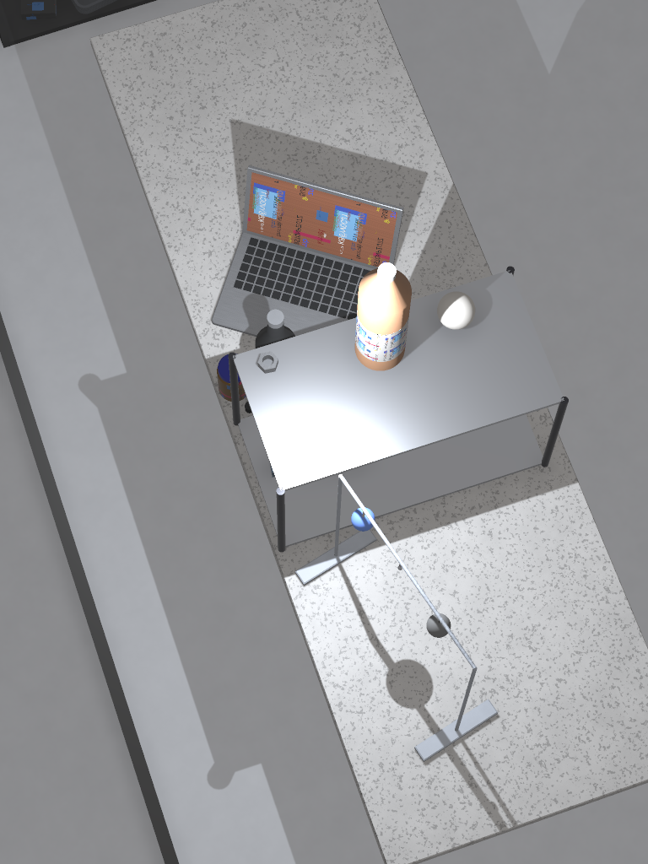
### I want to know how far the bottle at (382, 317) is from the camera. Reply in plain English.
The depth of the bottle at (382, 317) is 3.50 m.

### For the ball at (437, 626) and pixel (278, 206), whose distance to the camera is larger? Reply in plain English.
Comparing the ball at (437, 626) with pixel (278, 206), the object at greater depth is pixel (278, 206).

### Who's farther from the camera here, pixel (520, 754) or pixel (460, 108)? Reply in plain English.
Checking pixel (520, 754) against pixel (460, 108), the farther from the camera turns out to be pixel (460, 108).

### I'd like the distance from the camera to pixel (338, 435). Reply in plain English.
Pixel (338, 435) sits 3.66 m from the camera.

